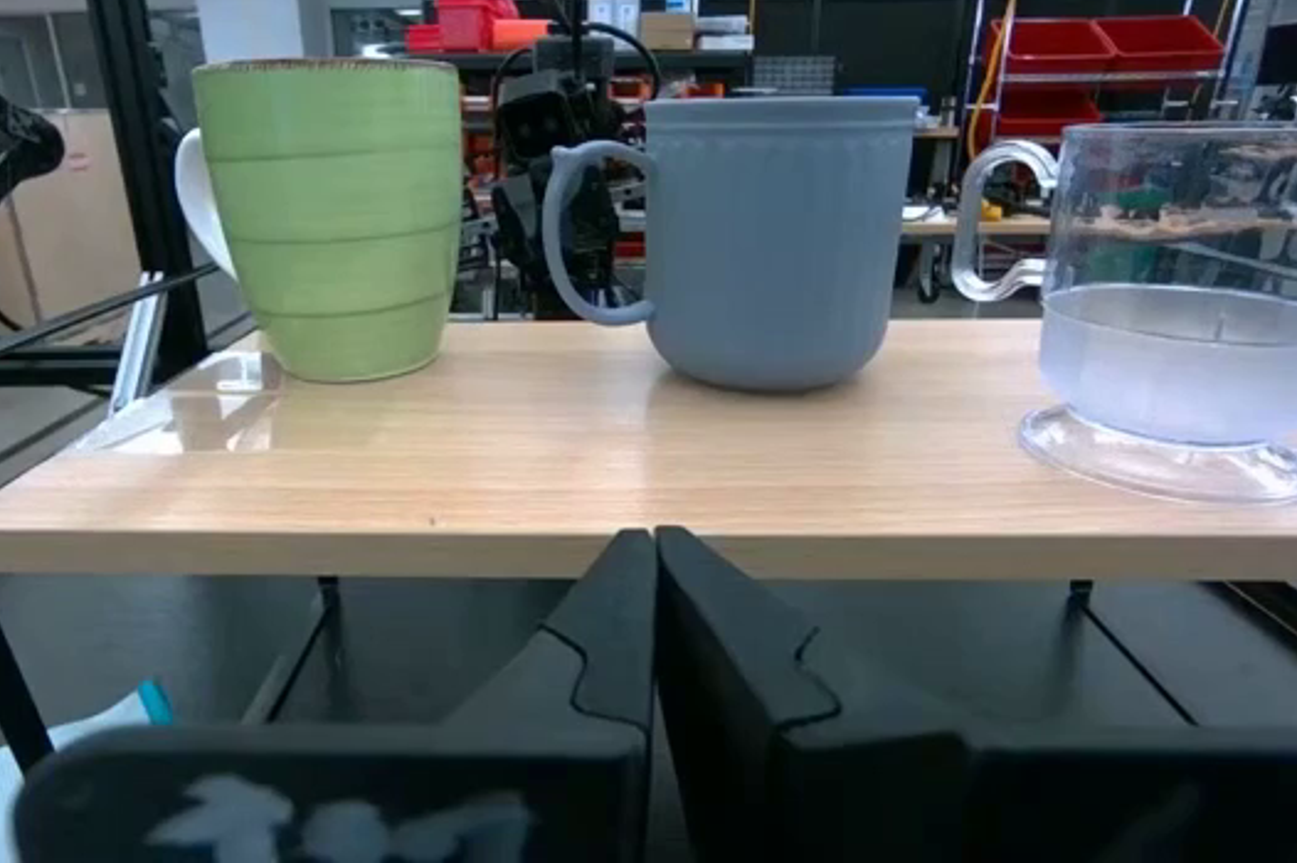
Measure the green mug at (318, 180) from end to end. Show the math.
True size ≈ 10.7 cm
Opposite edges: (318, 60), (318, 380)
Size in the image = 380 - 60 = 320 px
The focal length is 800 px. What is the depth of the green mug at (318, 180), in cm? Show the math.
Distance = focal length × true size / size in the image = 800 × 10.7 / 320 = 26.8 cm
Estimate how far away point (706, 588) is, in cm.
8.4
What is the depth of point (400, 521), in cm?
19.4
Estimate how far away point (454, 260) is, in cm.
30.6
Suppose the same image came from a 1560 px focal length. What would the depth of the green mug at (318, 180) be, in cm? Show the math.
Distance = focal length × true size / size in the image = 1560 × 10.7 / 320 = 52.2 cm
